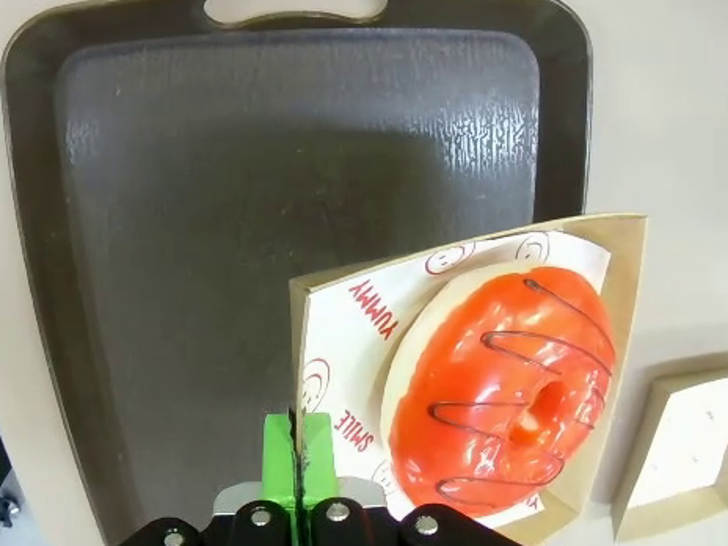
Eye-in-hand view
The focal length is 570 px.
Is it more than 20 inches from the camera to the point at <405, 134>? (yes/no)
no

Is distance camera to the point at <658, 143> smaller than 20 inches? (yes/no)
yes

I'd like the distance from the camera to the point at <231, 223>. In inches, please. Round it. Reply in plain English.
About 11 inches from the camera.

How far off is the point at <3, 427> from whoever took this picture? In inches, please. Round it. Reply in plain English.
Depth: 12 inches.

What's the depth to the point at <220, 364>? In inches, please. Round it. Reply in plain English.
It's 12 inches away.

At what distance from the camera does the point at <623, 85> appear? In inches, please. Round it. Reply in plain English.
I'd estimate 11 inches.

